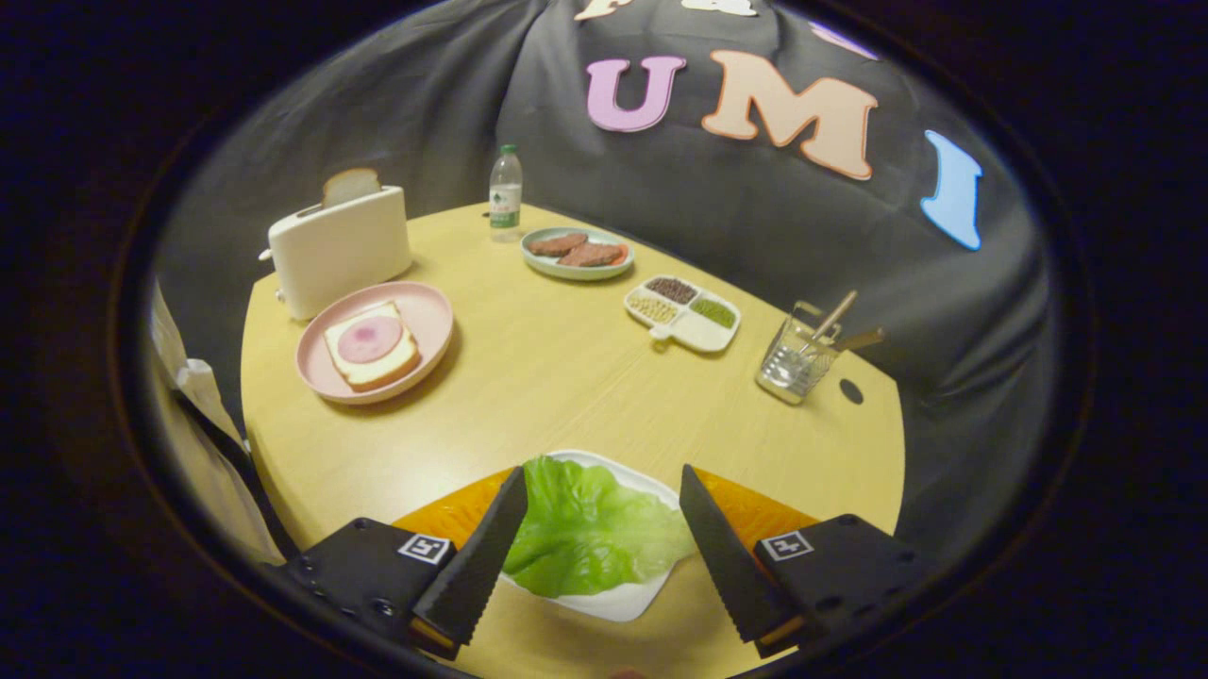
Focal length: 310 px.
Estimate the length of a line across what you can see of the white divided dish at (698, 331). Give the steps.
True size ≈ 17.0 cm
Edges: (626, 295), (735, 331)
Size in the image = sqrt((735 - 626)^2 + (331 - 295)^2) = 115 px
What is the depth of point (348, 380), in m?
0.223
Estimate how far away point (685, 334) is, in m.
0.402
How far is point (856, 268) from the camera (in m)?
0.439
